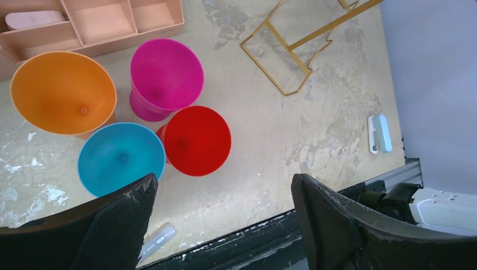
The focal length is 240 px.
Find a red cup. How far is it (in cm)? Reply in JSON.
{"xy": [194, 135], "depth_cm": 35.6}
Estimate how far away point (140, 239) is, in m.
0.125
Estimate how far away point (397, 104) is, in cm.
79.3
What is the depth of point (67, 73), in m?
0.262
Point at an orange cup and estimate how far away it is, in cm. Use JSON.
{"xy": [62, 86], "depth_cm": 27.8}
